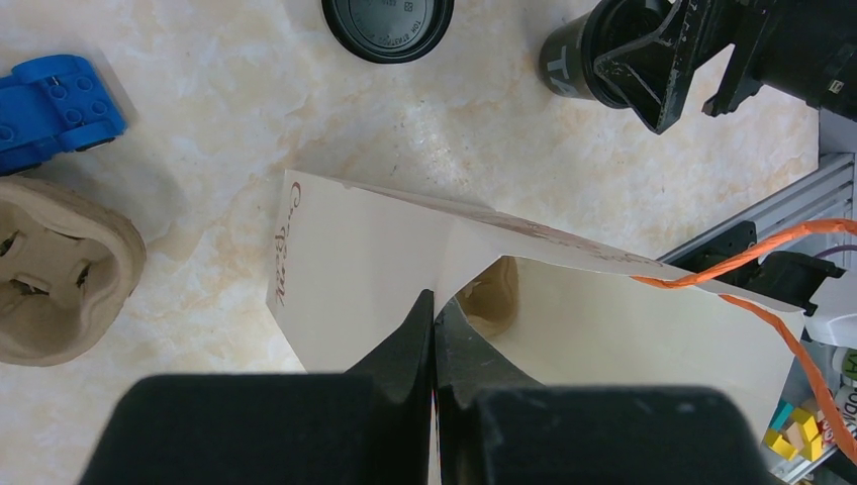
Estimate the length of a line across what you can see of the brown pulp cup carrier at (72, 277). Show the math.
True span ≈ 10.6 cm
Endpoints: (72, 192), (72, 358)
Span in the image = 358 - 192 = 166 px
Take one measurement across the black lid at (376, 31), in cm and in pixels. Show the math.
True span ≈ 8.5 cm
Endpoints: (332, 31), (445, 31)
Span in the image = 445 - 332 = 113 px
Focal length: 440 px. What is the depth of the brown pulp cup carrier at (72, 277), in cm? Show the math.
Depth = focal length * true span / span in the image = 440 * 10.6 / 166 = 28.1 cm
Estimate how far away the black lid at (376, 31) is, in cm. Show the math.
Depth = focal length * true span / span in the image = 440 * 8.5 / 113 = 33.1 cm
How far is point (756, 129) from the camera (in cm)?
55.9
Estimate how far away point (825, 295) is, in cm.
42.0
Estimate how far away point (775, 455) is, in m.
0.738
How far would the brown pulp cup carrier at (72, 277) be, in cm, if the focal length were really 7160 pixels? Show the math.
Depth = focal length * true span / span in the image = 7160 * 10.6 / 166 = 457.2 cm
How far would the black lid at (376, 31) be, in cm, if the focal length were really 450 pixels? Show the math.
Depth = focal length * true span / span in the image = 450 * 8.5 / 113 = 33.8 cm
